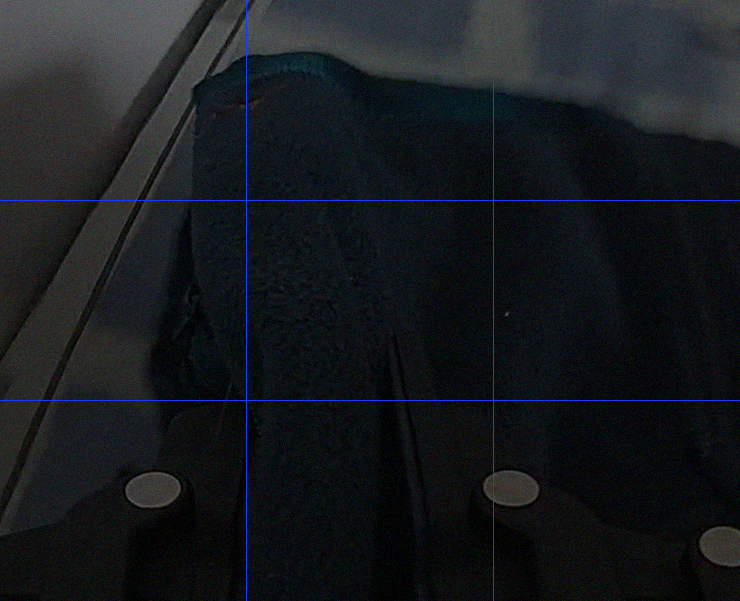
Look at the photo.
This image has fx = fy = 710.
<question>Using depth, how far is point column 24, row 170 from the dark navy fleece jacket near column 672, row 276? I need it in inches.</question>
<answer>7.7</answer>
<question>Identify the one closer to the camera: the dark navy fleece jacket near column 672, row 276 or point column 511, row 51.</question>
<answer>dark navy fleece jacket near column 672, row 276</answer>
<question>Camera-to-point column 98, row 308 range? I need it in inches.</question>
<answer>8.7</answer>
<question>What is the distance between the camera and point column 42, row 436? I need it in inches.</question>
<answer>7.6</answer>
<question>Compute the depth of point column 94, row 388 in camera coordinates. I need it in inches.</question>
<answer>8.1</answer>
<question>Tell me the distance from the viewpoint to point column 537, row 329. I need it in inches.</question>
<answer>5.5</answer>
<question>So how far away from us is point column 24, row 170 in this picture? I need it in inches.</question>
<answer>8.3</answer>
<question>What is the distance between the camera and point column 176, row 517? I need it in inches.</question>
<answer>2.8</answer>
